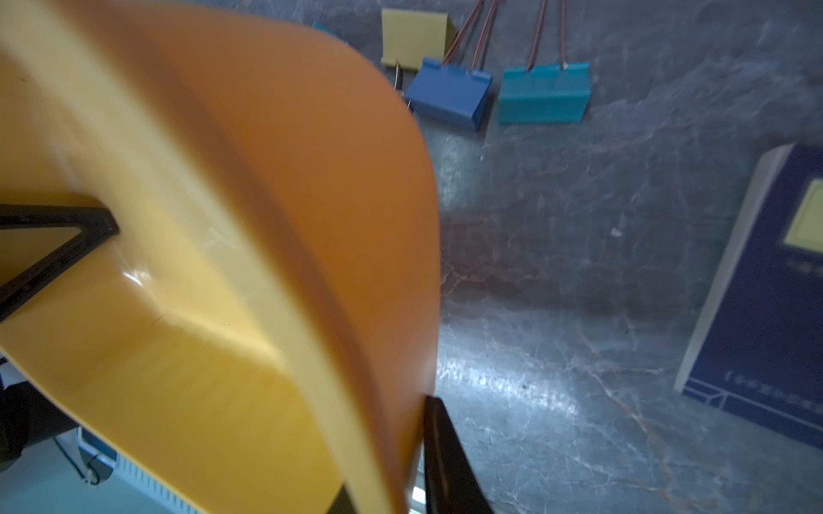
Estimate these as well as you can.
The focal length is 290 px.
Input: How far should the hand move laterally to line up with the blue book @ (727,359)?
Output: Should be 17.0 centimeters right.
Input: How far should the hand move laterally to line up with the blue clip @ (447,93)?
Output: Should be 2.6 centimeters right.
Input: From the tips of the fingers, how far forward along the approach axis is the blue book @ (727,359)?
Output: Roughly 5.2 centimeters.
Input: To get the blue clip @ (447,93) straight ahead of the gripper, up or down in its camera view?
Output: Go up.
